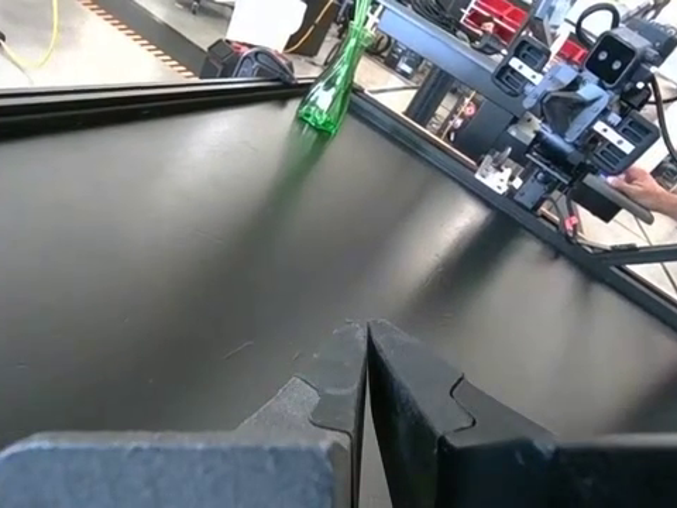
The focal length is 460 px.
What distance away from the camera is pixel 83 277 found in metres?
0.236

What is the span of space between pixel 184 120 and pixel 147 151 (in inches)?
3.37

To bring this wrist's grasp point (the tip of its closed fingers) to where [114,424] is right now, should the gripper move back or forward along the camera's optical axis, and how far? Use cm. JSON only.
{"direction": "forward", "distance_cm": 7.7}

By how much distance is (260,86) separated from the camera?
22.14 inches

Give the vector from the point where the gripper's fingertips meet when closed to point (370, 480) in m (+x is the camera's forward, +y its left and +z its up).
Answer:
(0.116, -0.009, -0.092)

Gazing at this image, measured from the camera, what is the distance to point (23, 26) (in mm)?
2231

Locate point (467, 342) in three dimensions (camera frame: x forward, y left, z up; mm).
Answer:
(367, -103, -71)

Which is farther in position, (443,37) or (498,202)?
(443,37)

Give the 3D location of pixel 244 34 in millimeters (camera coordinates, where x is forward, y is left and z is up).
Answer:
(2827, 585, 1364)

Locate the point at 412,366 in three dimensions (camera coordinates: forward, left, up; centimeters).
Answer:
(7.9, -1.3, -1.9)

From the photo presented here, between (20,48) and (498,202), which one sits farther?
(20,48)

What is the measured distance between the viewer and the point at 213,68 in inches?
87.83

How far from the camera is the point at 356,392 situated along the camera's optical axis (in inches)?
2.66

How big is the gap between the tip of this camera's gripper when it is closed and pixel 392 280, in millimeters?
278

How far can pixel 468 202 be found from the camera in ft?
2.121

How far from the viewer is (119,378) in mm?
203

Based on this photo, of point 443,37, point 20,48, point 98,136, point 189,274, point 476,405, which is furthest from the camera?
point 20,48

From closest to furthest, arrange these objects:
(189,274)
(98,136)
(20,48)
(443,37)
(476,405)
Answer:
(476,405), (189,274), (98,136), (443,37), (20,48)

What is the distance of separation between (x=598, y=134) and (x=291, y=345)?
433 millimetres

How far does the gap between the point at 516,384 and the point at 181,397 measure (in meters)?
0.260

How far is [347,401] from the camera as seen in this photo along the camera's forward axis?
0.065 metres

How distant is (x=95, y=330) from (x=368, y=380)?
17.7 centimetres

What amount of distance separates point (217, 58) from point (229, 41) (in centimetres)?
11.7

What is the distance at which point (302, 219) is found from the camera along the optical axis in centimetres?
39.2

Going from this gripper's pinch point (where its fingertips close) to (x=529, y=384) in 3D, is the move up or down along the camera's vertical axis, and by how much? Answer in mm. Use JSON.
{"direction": "down", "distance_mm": 84}

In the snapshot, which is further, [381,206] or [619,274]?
[619,274]

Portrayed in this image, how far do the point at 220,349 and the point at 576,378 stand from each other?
32.5cm
